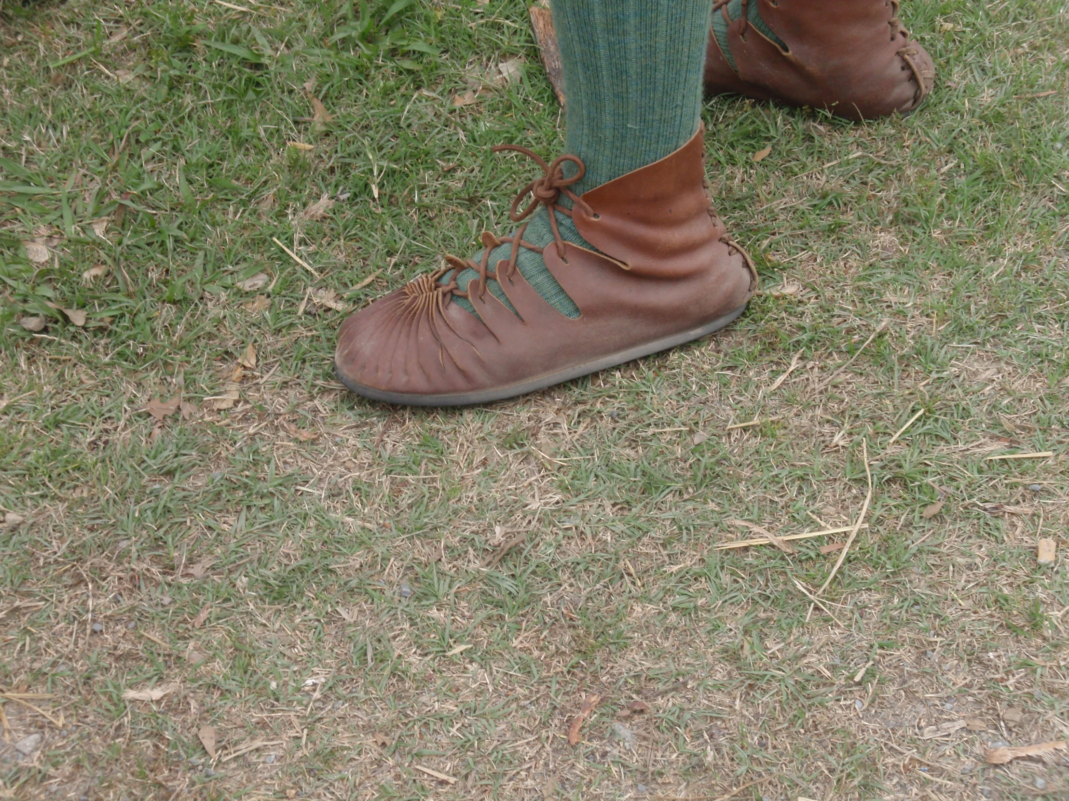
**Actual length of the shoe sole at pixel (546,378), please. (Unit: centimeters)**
27.0 cm.

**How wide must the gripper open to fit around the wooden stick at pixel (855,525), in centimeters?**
0.4 cm.

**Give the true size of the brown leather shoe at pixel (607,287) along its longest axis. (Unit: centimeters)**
27.2 cm.

